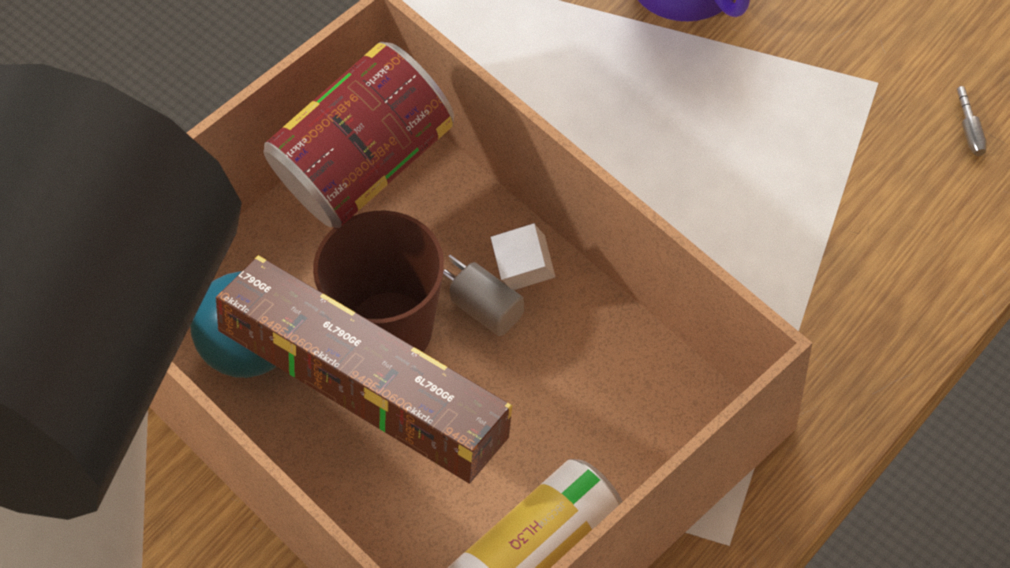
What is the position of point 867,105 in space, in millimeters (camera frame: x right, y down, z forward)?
(265, -131, 1576)

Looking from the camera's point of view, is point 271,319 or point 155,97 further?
point 155,97

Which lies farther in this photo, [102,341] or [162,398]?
[162,398]

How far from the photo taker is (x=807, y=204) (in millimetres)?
1535

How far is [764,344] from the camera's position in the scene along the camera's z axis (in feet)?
4.529

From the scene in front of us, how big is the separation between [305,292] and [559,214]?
8.25 inches

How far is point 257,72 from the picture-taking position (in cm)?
276.2

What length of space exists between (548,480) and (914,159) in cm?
38.3

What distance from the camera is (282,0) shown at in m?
2.819

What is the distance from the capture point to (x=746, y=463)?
1.411m

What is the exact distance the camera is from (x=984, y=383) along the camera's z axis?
8.214 ft

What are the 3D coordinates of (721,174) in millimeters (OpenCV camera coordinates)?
(156, -79, 1550)

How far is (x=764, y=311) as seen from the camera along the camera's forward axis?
1355 millimetres

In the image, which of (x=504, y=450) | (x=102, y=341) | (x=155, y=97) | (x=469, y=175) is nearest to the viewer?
(x=102, y=341)

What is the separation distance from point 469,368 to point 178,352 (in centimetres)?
20.1

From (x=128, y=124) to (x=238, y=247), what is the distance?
2.688 ft

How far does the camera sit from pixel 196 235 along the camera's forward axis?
0.728m

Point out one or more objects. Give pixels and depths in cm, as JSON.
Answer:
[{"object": "cube", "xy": [522, 256], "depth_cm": 145.2}, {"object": "box", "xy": [364, 368], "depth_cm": 135.1}]
